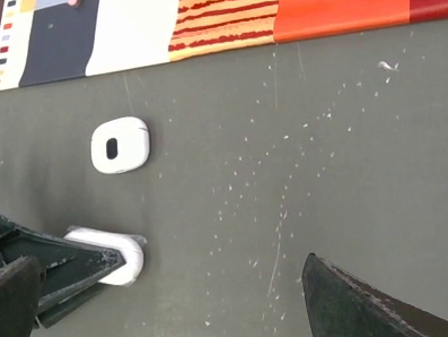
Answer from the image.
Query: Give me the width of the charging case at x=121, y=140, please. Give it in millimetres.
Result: 53 mm
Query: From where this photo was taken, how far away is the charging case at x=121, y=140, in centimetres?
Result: 36.4 cm
